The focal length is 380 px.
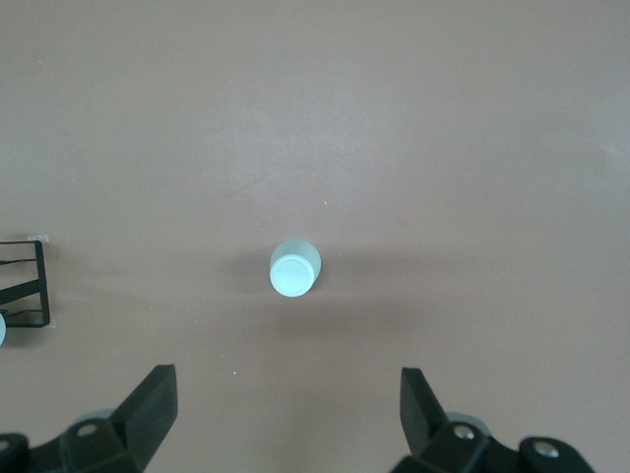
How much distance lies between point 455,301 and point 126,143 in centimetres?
54.1

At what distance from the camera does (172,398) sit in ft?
0.484

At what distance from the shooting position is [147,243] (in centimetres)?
56.8

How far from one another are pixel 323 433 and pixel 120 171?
1.666 ft

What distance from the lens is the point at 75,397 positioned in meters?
0.597

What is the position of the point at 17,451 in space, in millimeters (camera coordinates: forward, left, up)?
(98, 78, -55)

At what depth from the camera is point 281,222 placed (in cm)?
56.4

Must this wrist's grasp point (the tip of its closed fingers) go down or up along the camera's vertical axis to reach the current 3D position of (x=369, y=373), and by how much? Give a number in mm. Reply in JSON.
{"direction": "down", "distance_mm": 152}

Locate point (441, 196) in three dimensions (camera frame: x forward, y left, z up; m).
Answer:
(0.559, -0.182, 0.061)

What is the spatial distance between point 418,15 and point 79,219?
572 mm

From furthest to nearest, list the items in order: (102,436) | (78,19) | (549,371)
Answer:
1. (549,371)
2. (78,19)
3. (102,436)

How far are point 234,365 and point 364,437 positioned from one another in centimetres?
23.8

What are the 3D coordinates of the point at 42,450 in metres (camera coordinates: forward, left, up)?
(0.105, 0.077, -0.059)

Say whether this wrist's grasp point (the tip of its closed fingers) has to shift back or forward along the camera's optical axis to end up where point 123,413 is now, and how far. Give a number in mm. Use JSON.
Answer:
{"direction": "back", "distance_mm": 49}

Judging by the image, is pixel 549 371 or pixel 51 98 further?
pixel 549 371

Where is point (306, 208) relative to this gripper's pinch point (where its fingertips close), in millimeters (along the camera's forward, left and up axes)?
(398, 5, 103)

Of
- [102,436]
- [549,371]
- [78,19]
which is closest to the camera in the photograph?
[102,436]

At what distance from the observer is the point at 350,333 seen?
585 mm

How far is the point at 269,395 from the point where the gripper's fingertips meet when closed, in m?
0.477

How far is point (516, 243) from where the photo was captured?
56.8 cm

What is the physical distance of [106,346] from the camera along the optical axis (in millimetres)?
587

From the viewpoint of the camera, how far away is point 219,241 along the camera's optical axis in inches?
22.35

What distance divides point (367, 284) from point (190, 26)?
44.8 cm

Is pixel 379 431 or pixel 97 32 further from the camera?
pixel 379 431

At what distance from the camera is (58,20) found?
0.527 m

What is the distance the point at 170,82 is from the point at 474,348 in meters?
0.602
